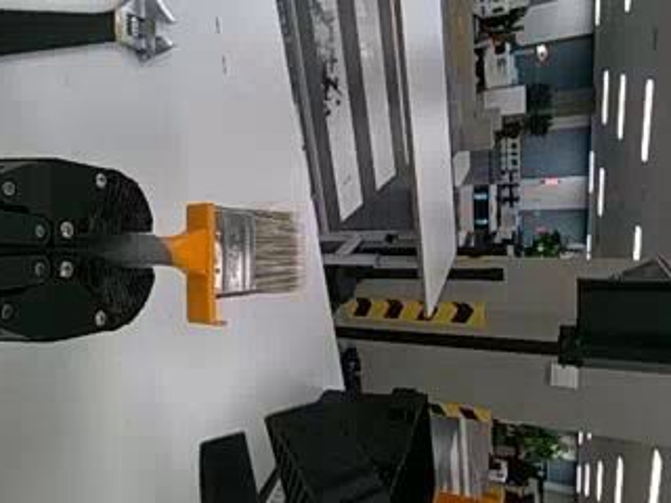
how far away is the spot at pixel (437, 309) from the spot at pixel (583, 399)
A. 1.9 feet B. 2.7 feet C. 1.3 feet
=> B
How much distance separates the camera from the spot at pixel (334, 59)?
A. 8.5 feet B. 14.8 feet C. 4.8 feet
=> A
which is deeper the spot at pixel (449, 254) or the spot at pixel (231, 246)
A. the spot at pixel (231, 246) B. the spot at pixel (449, 254)
=> B
How far into the scene is the spot at pixel (437, 309), counting from the camera?
A. 8.4 feet B. 4.1 feet
=> A
Work out whether the spot at pixel (583, 399) or the spot at pixel (613, 321) is the more distant one.
A. the spot at pixel (583, 399) B. the spot at pixel (613, 321)
=> A
